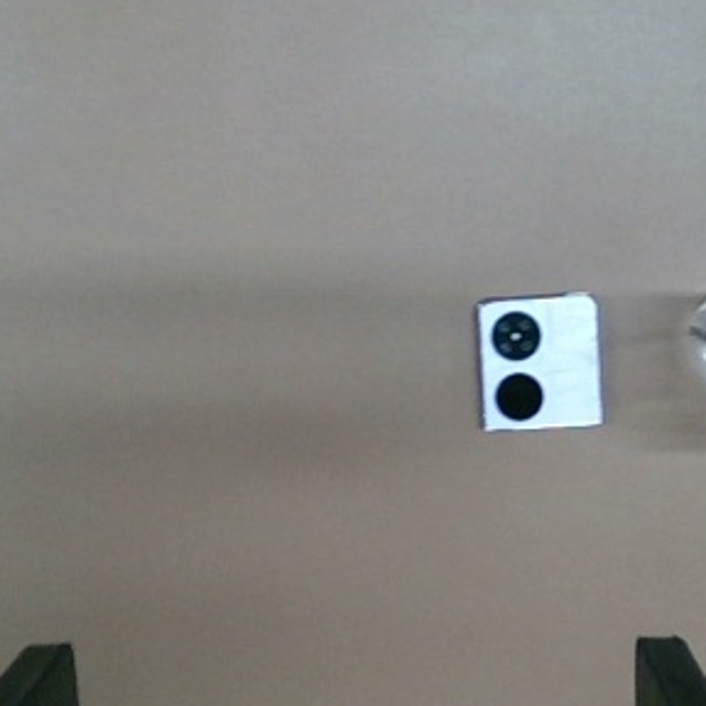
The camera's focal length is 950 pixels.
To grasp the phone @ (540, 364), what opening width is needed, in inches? 2.9 inches.
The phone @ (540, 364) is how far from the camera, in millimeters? 601 millimeters.
